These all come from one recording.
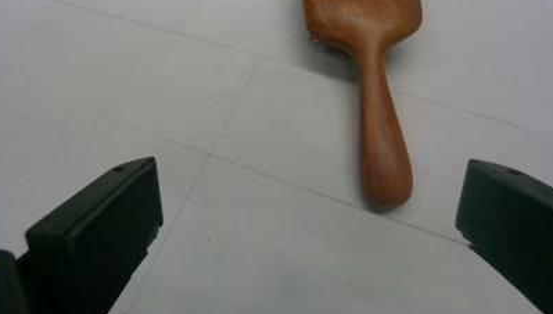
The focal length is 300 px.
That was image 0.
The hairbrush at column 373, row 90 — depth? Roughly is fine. 189 millimeters
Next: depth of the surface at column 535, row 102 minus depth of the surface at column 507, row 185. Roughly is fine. 135 millimeters
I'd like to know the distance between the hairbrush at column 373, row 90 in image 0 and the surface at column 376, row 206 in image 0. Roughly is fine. 72 millimeters
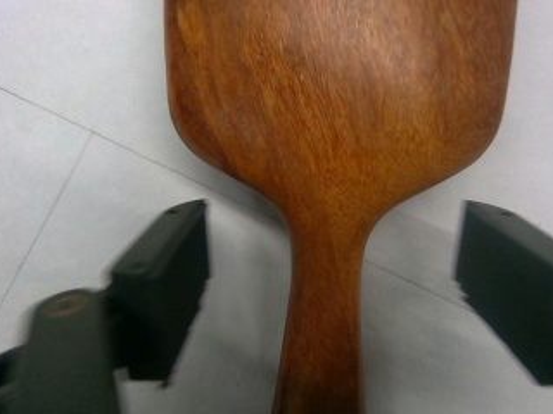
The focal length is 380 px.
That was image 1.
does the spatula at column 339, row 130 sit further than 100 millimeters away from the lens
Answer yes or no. no
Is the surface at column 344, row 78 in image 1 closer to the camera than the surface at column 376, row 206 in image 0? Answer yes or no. yes
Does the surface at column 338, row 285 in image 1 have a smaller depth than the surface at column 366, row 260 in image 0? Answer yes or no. yes
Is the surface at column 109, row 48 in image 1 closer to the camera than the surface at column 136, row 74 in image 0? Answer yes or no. yes
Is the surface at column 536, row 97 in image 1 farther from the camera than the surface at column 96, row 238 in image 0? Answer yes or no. yes
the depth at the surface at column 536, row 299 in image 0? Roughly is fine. 69 millimeters
